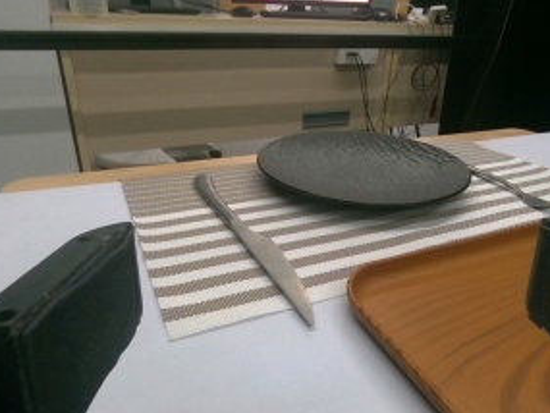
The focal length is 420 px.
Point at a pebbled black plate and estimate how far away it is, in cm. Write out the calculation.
Pixel: (354, 168)
Edges: (261, 168), (466, 168)
Size in pixels = 466 - 261 = 205 px
Physical size: about 20.0 cm
Distance from the camera = focal length * physical size / size in pixels = 420 * 20.0 / 205 = 41.0 cm
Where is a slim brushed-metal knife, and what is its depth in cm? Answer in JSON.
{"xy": [259, 246], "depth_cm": 29.9}
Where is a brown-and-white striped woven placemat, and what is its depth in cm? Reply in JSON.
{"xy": [213, 288], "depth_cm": 25.9}
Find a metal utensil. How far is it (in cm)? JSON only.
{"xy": [535, 201], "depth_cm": 39.7}
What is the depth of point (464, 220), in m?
0.355
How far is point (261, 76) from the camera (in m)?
1.499
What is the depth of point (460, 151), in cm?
53.4
